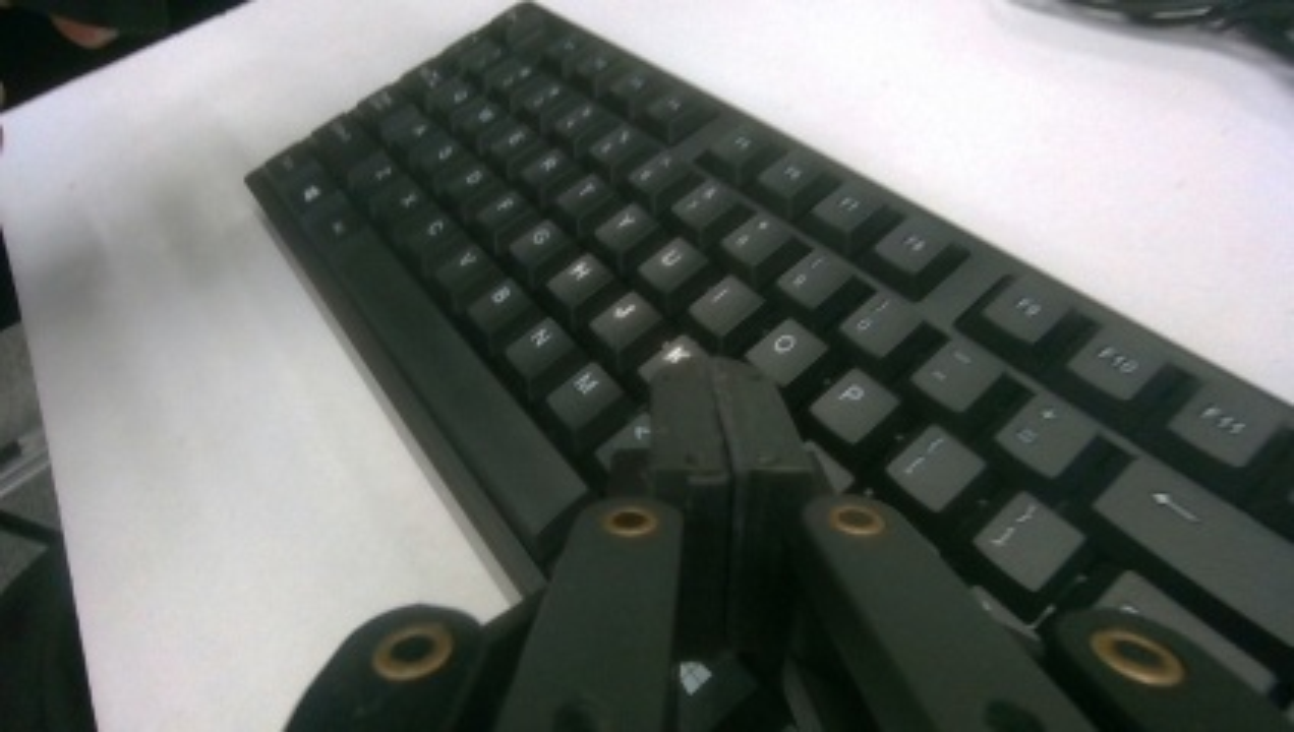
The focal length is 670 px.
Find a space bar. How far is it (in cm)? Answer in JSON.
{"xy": [535, 489], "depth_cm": 13.5}
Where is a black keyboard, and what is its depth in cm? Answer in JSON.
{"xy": [560, 230], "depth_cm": 17.3}
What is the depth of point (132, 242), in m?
0.242
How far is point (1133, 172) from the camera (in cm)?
17.9
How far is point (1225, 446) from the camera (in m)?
0.112
